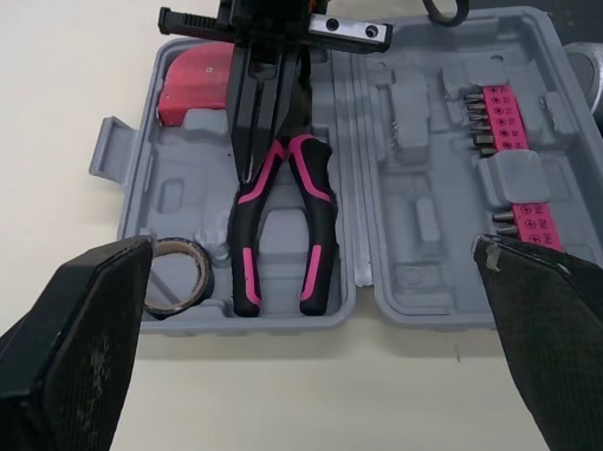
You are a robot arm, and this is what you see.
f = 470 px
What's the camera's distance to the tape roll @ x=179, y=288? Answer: 22.9 centimeters
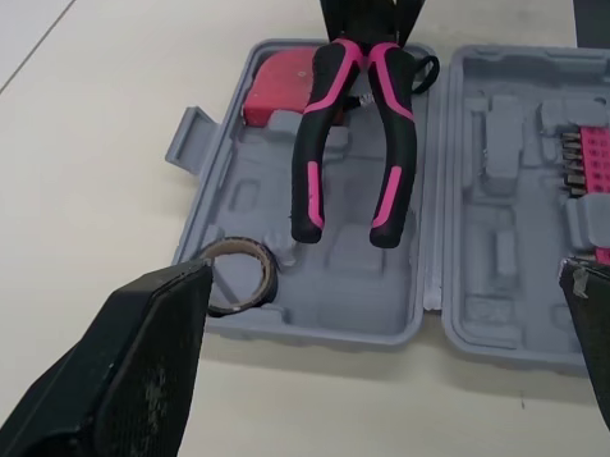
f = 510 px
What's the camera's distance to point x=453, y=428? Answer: 20.4 centimeters
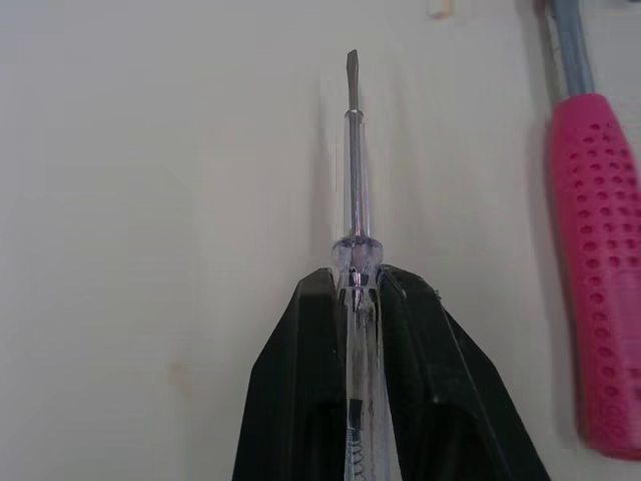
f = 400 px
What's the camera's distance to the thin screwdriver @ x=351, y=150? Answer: 12.3 centimeters
